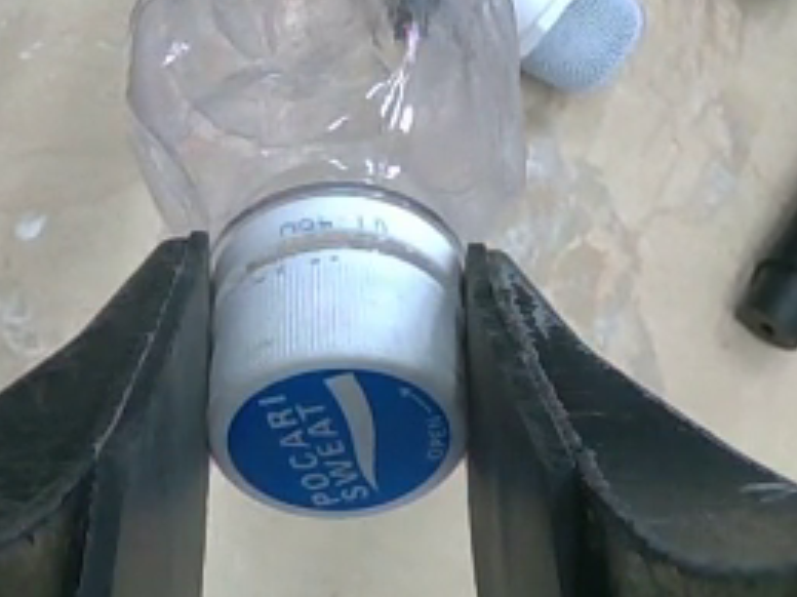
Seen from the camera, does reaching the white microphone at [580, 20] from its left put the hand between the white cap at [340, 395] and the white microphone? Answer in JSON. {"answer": "yes"}
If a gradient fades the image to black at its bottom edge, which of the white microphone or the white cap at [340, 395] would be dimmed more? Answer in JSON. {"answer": "the white cap"}
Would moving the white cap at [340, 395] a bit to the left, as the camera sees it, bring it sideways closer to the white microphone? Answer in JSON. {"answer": "no"}
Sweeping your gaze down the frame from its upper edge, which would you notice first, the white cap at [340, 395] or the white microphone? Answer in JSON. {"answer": "the white microphone"}
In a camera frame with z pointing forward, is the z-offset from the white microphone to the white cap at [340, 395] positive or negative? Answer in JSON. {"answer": "negative"}
